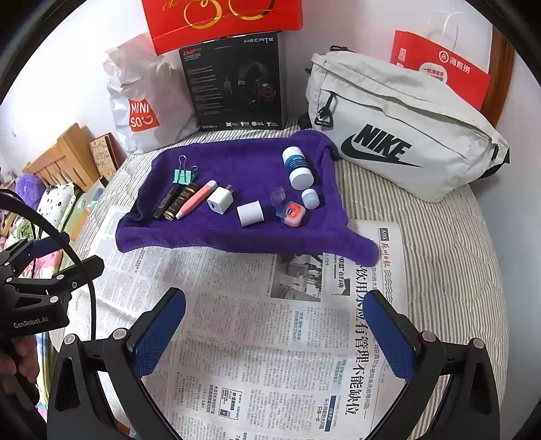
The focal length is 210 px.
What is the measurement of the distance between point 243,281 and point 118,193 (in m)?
0.38

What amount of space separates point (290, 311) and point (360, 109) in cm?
31.9

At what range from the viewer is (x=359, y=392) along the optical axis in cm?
16.4

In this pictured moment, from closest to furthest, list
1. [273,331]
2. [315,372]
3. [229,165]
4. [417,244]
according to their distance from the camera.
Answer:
[315,372] < [273,331] < [417,244] < [229,165]

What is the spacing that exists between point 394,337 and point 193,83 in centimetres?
51.9

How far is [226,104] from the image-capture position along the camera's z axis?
1.301ft

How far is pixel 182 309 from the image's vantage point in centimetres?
10.2

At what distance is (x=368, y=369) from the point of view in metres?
0.18

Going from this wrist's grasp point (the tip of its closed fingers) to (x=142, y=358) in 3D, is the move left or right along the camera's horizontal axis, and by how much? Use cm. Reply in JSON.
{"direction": "left", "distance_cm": 5.3}

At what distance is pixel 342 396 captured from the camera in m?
0.17

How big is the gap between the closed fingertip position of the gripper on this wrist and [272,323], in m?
0.12

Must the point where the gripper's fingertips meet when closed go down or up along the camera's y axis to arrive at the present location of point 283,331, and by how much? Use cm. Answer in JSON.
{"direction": "down", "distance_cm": 7.8}

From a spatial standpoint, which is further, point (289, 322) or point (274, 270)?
point (274, 270)

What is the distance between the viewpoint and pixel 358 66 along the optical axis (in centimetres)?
24.5

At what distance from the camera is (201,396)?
0.17m

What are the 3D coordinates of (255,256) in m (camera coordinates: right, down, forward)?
(-0.026, 0.034, 0.273)

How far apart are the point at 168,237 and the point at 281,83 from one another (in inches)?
14.43

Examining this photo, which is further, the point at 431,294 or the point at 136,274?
the point at 136,274

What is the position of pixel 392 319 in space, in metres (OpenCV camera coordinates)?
(0.052, 0.040, 0.076)

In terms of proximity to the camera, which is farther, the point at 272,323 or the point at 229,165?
the point at 229,165

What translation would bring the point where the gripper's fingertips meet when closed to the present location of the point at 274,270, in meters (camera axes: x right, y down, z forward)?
(-0.002, 0.014, 0.132)

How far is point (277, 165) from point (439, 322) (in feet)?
1.20

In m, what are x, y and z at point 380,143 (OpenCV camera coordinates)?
(0.171, -0.140, 0.287)

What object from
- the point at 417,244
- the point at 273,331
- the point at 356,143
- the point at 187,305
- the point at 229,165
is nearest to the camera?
the point at 273,331

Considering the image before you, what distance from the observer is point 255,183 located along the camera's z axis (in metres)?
0.34

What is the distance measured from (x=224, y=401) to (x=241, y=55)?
1.777 ft

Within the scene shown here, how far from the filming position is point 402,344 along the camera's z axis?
64mm
